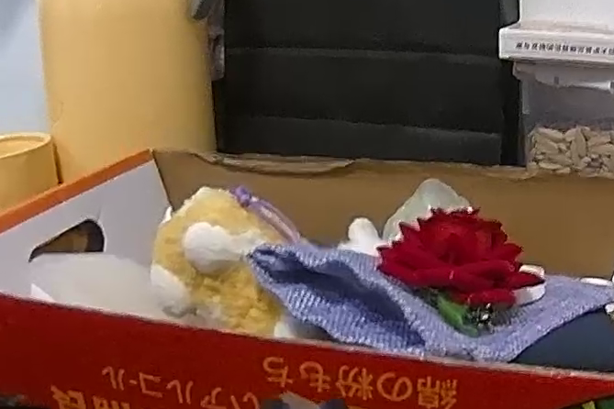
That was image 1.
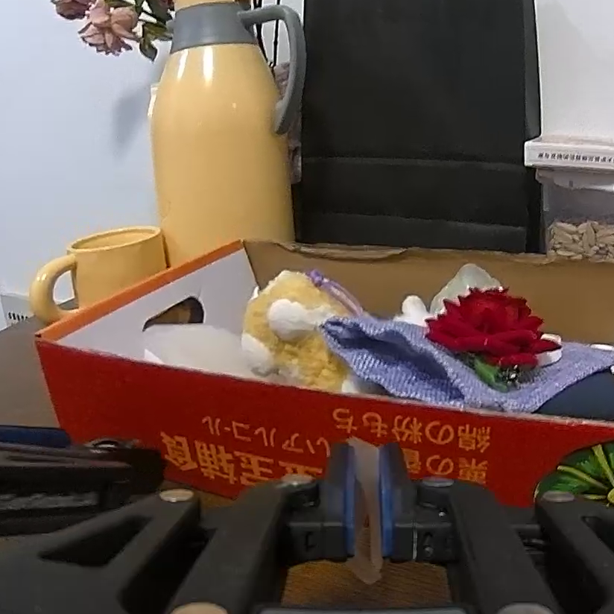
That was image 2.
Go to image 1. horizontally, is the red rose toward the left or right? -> right
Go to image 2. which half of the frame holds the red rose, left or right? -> right
